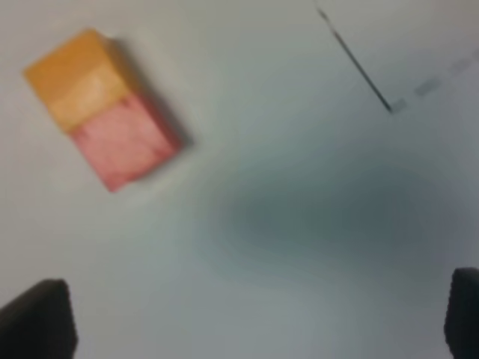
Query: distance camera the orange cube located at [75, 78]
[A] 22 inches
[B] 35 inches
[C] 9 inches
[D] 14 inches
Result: [C] 9 inches
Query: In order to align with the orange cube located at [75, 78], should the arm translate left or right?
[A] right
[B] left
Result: [B] left
